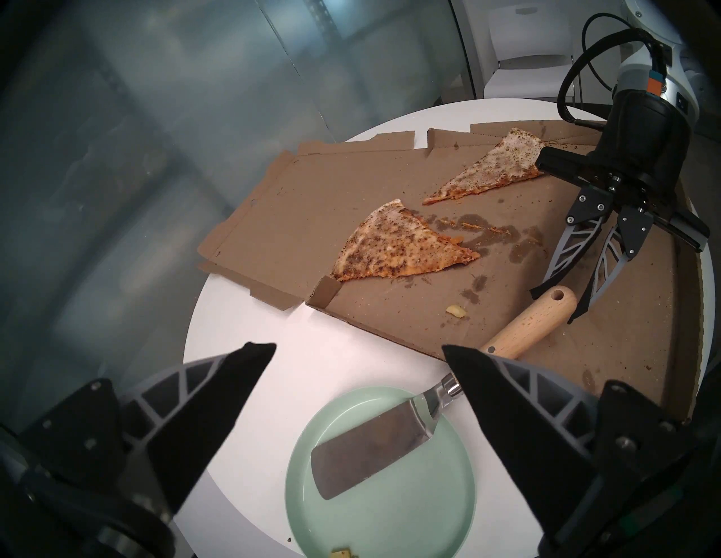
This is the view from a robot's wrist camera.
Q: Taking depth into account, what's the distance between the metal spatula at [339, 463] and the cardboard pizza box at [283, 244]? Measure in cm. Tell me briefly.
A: Estimated: 42.4 centimetres.
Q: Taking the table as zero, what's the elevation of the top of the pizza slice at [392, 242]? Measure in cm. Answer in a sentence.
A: It reaches 2.4 centimetres.
